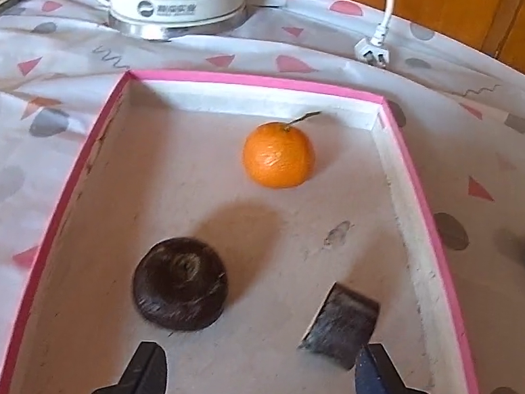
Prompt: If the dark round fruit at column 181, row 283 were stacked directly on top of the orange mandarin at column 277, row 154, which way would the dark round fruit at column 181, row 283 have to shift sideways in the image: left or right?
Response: right

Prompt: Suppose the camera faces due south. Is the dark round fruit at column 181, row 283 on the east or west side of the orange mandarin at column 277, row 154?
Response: east

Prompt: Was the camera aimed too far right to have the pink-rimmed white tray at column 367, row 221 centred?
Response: no

